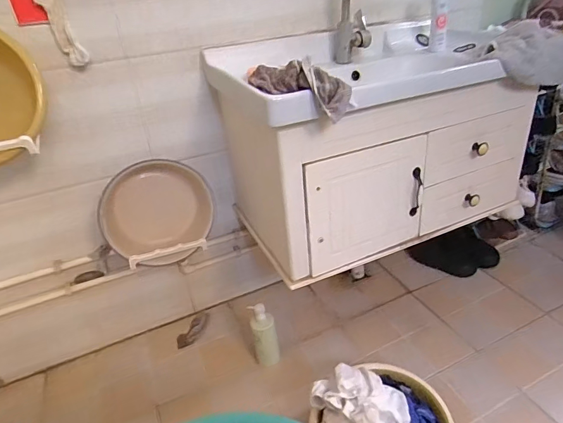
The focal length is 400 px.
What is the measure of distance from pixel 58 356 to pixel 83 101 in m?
0.862

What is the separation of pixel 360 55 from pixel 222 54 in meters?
0.431

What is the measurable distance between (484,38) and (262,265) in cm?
104.4

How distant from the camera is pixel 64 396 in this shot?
1.289 metres

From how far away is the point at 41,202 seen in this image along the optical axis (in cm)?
109.3

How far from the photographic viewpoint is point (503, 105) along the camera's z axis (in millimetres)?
992

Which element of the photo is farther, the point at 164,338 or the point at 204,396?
the point at 164,338

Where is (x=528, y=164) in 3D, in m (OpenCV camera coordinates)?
(0.965, -0.185, 1.513)

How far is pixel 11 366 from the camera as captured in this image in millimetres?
1307

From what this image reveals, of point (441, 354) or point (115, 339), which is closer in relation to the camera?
point (441, 354)

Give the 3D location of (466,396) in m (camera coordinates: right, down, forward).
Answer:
(0.515, 0.511, 1.103)

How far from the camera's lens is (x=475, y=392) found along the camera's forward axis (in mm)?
1102

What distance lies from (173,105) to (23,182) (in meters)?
0.427

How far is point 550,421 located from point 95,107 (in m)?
1.422

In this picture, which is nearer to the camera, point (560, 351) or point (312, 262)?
point (312, 262)

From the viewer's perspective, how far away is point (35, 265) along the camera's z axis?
1170 millimetres

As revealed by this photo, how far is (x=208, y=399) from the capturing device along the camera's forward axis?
115.9 cm

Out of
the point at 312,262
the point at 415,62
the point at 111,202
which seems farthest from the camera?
the point at 415,62

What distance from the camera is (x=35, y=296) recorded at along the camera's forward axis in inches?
47.71

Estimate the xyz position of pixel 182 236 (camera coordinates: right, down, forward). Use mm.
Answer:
(-278, 69, 1140)

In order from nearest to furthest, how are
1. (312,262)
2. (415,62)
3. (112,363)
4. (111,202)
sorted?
(312,262)
(111,202)
(415,62)
(112,363)

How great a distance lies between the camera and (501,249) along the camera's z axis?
63.71 inches

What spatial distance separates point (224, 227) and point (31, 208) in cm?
53.7
